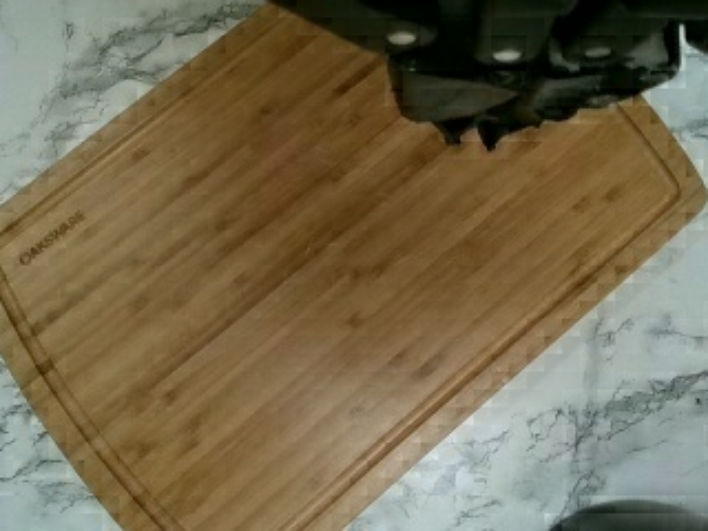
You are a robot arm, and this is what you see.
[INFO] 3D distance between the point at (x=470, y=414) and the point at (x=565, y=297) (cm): 9.3
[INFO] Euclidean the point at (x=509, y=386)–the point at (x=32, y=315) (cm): 30.4
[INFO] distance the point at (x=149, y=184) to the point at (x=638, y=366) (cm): 33.1
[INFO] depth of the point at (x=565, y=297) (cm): 42.3
